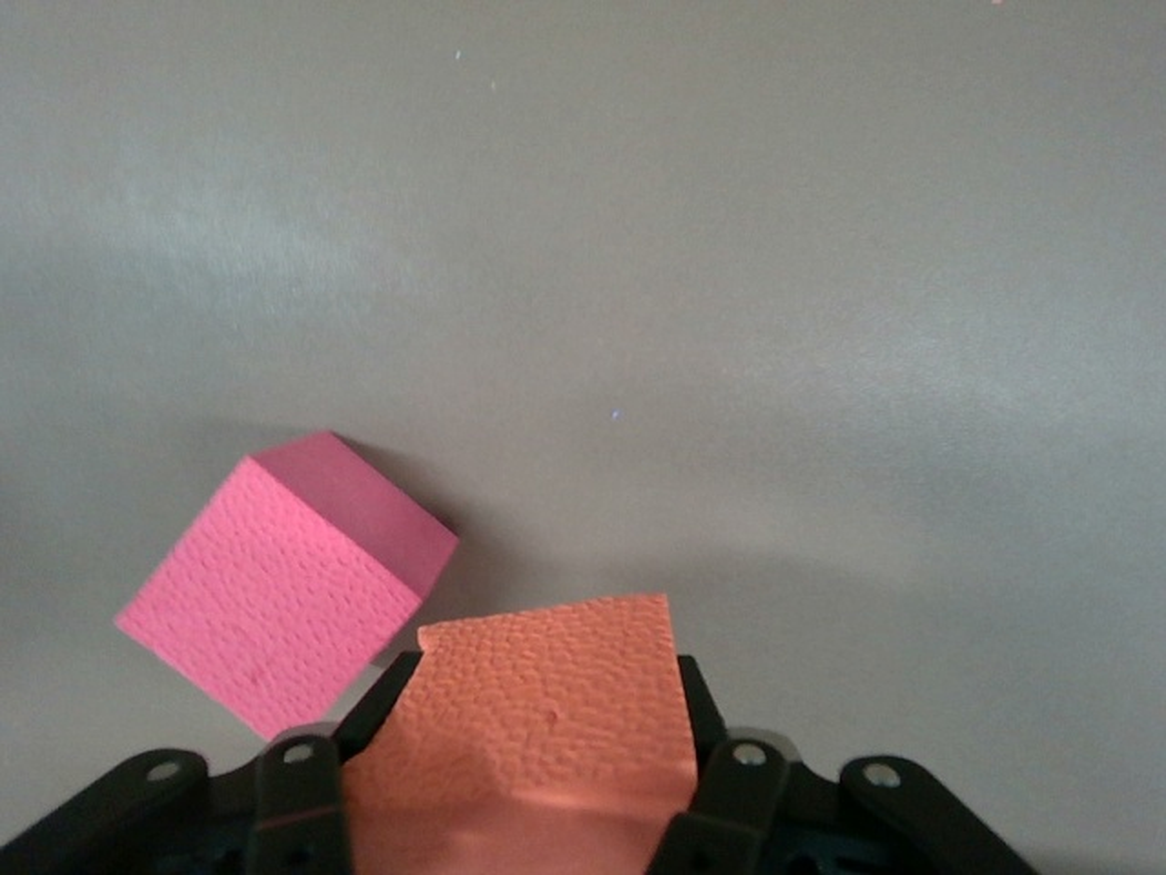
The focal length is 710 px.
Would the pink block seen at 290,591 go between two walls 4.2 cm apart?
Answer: no
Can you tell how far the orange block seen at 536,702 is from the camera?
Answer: approx. 12.0 cm
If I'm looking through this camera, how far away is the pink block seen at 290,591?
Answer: approx. 18.7 cm
